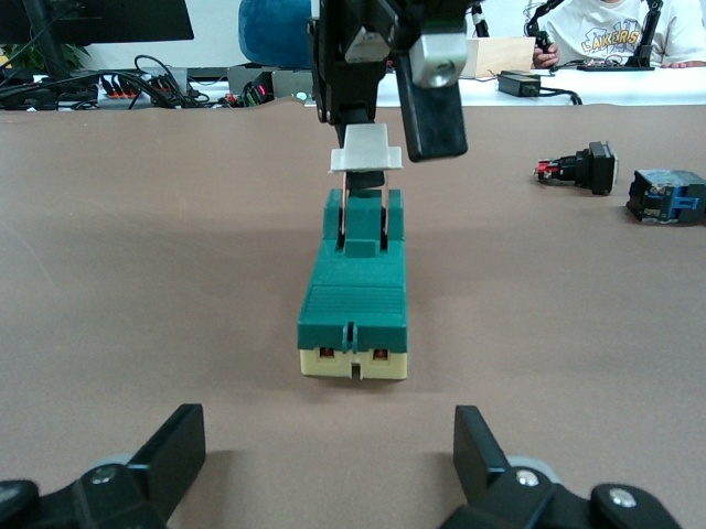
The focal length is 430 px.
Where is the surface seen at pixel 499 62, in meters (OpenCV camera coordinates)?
(0.416, -0.604, 1.238)

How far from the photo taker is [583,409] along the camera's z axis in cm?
16.4

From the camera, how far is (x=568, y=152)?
47.5 cm

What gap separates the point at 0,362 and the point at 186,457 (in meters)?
0.121

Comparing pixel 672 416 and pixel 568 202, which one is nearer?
pixel 672 416

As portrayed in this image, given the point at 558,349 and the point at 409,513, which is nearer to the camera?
the point at 409,513

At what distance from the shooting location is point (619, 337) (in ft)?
0.659

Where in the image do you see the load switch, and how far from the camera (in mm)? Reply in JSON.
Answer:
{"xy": [353, 310], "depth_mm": 174}

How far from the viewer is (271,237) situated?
298 mm

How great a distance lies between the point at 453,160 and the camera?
456mm

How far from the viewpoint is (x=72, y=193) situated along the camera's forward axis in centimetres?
38.0

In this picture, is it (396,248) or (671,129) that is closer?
(396,248)

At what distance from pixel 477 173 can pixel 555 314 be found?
229mm

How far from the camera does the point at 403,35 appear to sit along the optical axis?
16.5 centimetres

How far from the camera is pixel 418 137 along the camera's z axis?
18.1 centimetres

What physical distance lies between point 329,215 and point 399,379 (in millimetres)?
92

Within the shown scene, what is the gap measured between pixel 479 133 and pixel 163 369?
500 millimetres

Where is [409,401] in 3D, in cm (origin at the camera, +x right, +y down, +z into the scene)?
(2.1, 5.2, 16.9)
